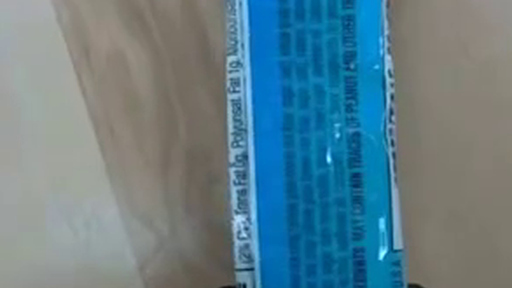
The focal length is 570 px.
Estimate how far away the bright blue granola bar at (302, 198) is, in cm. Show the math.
Real span ≈ 2.7 cm
Edge pixels: (231, 199), (397, 197)
Span in pixels = √((397 − 231)² + (199 − 197)²) = 166 px
Depth = focal length × real span ÷ span in pixels = 570 × 2.7 ÷ 166 = 9.3 cm
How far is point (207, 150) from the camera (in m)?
0.111
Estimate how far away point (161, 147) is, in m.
0.111
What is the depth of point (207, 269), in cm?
11.1
